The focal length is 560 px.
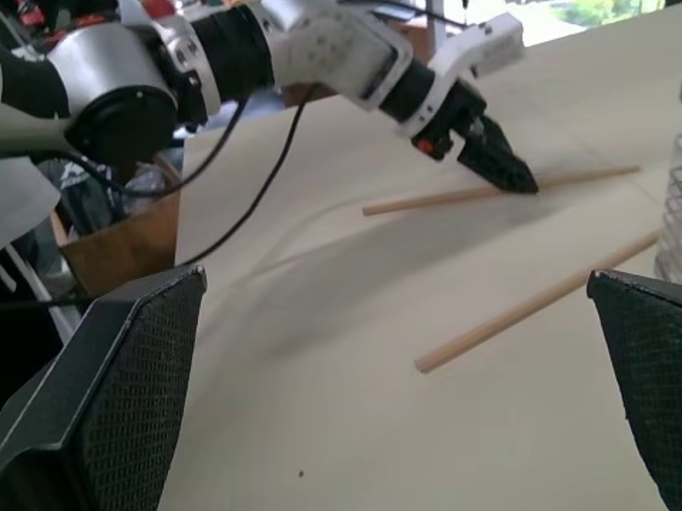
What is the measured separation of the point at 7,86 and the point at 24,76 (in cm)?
1.3

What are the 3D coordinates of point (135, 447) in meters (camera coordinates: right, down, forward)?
(-0.025, 0.024, 0.068)

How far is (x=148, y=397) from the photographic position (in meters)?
0.073

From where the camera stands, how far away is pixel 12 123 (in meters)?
0.292

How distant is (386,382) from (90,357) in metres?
0.289

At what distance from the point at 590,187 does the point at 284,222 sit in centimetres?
25.7

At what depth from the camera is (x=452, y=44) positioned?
441 millimetres

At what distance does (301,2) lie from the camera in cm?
36.8

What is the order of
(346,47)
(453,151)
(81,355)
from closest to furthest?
(81,355) → (346,47) → (453,151)

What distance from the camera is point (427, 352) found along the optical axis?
1.164 ft

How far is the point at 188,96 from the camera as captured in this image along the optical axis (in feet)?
1.123

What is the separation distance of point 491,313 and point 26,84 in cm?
30.9

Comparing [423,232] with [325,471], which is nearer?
[325,471]

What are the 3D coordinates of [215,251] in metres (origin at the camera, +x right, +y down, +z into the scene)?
(-0.109, -0.004, 0.487)

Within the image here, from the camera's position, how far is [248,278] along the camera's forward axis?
448 mm

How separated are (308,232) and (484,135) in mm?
165

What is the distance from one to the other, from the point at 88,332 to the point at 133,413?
0.038ft

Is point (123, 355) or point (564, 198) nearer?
point (123, 355)

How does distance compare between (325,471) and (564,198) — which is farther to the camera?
(564,198)

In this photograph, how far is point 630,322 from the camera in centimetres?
9.1

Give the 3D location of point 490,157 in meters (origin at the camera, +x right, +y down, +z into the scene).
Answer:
(0.120, -0.079, 0.459)

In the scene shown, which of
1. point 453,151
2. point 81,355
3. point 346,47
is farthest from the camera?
point 453,151

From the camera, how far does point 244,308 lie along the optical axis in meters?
0.421
